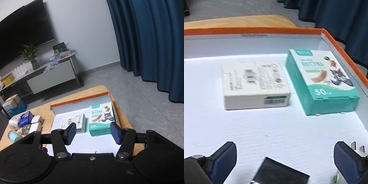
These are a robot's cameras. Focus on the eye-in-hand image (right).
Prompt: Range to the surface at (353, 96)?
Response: 0.26 metres

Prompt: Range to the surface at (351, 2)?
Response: 1.07 metres

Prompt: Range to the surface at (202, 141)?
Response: 0.21 metres

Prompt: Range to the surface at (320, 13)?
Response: 1.22 metres

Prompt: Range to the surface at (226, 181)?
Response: 0.19 metres

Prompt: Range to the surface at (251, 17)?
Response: 0.43 metres

